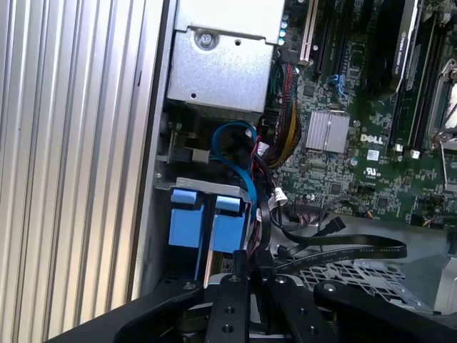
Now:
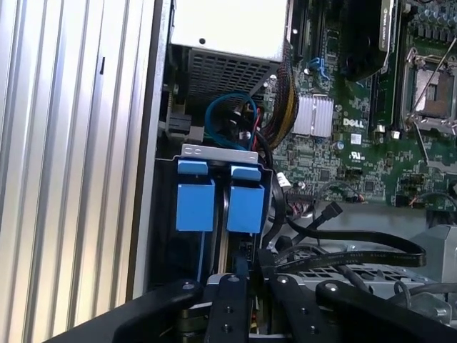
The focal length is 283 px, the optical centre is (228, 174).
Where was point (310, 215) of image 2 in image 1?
[317, 225]
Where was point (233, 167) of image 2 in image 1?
[218, 198]
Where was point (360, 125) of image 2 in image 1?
[379, 141]
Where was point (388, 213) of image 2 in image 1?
[402, 229]
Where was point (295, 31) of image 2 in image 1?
[315, 48]
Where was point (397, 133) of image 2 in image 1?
[417, 153]
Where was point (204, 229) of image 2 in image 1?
[193, 246]
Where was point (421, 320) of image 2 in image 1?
on the gripper
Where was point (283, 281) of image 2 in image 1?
on the gripper
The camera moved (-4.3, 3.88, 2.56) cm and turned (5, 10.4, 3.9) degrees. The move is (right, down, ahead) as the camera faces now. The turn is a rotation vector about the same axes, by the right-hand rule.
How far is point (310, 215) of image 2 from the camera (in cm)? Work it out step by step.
Match in image 1: (317, 225)
Lens distortion: small
With the camera's turn undone = (317, 225) rotated by (-5, -10.4, -3.9) degrees = (268, 244)
Parallax in x = 268 − 310 = -42 px
Pixels from centre = 268 − 228 = 40 px
Depth = (focal length × move right − pixels from centre × move ahead) / parallax = (283 × (-4.3) − 40 × 2.56) / (-42) = (-1216.9 − 102.4) / (-42) = -1319.3 / (-42) = 31.4 cm
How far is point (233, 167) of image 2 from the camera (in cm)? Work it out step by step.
Match in image 1: (218, 198)
Lens distortion: small
With the camera's turn undone = (218, 198) rotated by (-5, -10.4, -3.9) degrees = (168, 226)
Parallax in x = 168 − 233 = -65 px
Pixels from centre = 168 − 228 = -60 px
Depth = (focal length × move right − pixels from centre × move ahead) / parallax = (283 × (-4.3) − (-60) × 2.56) / (-65) = (-1216.9 − (-153.6)) / (-65) = -1063.3 / (-65) = 16.4 cm
